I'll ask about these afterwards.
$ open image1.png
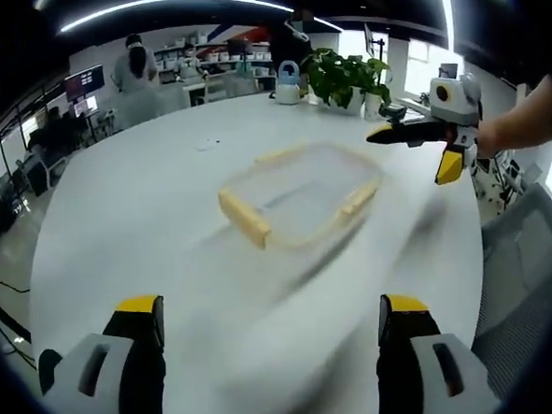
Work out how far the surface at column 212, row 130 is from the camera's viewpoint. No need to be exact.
527 millimetres
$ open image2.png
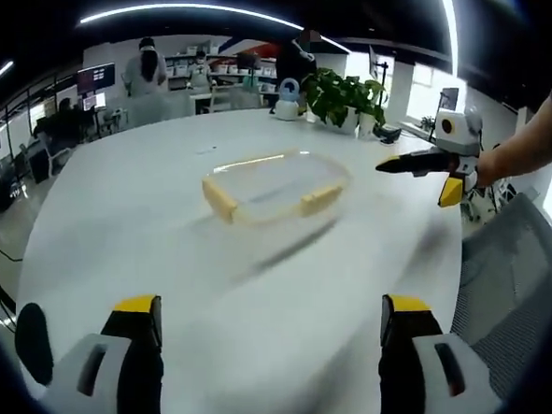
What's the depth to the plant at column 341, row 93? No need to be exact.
640 millimetres
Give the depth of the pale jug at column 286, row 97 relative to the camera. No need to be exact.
843 millimetres
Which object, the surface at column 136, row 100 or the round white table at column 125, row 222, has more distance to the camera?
the surface at column 136, row 100
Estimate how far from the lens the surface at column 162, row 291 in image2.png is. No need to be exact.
161 millimetres
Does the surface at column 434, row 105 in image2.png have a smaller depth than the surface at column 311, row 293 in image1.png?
no
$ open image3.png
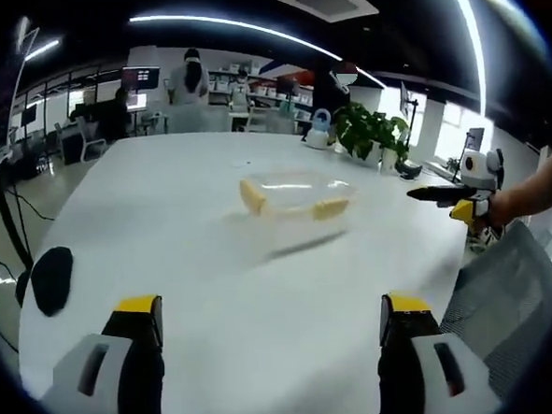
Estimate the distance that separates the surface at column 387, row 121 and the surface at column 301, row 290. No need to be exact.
846 millimetres
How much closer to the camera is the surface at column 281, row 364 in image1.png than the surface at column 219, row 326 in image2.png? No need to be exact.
24 millimetres
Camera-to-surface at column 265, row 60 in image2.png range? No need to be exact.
3861 millimetres
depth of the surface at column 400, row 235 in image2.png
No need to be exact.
260 millimetres
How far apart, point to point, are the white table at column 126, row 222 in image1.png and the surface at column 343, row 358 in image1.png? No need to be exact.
318 millimetres
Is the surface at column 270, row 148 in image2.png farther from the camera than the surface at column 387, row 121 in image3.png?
no
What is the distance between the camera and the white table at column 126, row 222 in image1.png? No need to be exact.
235 millimetres
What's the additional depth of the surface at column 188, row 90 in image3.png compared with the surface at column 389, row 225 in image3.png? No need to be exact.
1538 millimetres
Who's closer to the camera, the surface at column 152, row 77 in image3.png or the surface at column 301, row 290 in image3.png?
the surface at column 301, row 290 in image3.png
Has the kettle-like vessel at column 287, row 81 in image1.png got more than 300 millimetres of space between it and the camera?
yes
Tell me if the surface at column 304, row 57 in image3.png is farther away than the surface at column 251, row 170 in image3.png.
yes
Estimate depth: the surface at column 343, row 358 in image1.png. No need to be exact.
121 millimetres
